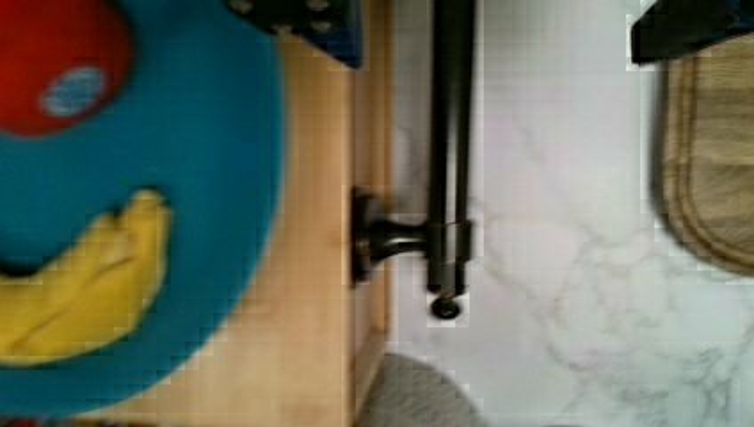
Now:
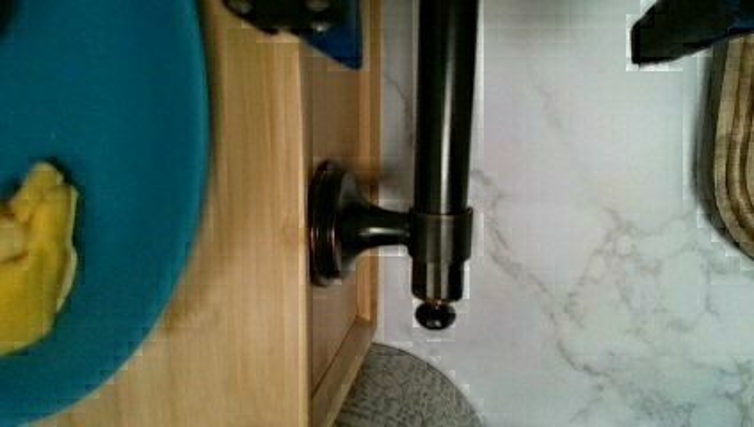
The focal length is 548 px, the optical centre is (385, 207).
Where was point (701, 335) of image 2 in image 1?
[667, 330]
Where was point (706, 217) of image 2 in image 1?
[663, 228]
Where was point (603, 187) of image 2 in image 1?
[577, 207]
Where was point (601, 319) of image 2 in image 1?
[583, 320]
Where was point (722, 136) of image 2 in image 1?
[669, 160]
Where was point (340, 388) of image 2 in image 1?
[367, 377]
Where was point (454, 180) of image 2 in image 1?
[460, 193]
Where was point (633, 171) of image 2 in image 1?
[600, 193]
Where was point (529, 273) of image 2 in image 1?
[519, 282]
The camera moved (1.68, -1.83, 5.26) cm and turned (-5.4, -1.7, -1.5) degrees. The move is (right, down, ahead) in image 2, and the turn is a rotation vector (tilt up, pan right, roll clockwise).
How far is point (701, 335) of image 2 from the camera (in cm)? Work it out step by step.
Match in image 1: (667, 330)
Lens distortion: small
Without the rotation = (667, 330) rotated by (5.4, 1.7, 1.5) degrees = (680, 286)
Disparity in y = 286 - 335 = -49 px
Pixels from centre = 286 - 207 = 79 px
Depth = (focal length * move down - pixels from centre * move ahead) / disparity = (548 * (-1.83) - 79 * 5.26) / (-49) = (-1002.84 - 415.54) / (-49) = -1418.38 / (-49) = 28.9 cm
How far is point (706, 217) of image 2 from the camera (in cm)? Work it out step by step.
Match in image 1: (663, 228)
Lens distortion: small
Without the rotation = (663, 228) rotated by (5.4, 1.7, 1.5) degrees = (684, 184)
Disparity in y = 184 - 217 = -33 px
Pixels from centre = 184 - 207 = -23 px
Depth = (focal length * move down - pixels from centre * move ahead) / disparity = (548 * (-1.83) - (-23) * 5.26) / (-33) = (-1002.84 - (-120.98)) / (-33) = -881.86 / (-33) = 26.7 cm
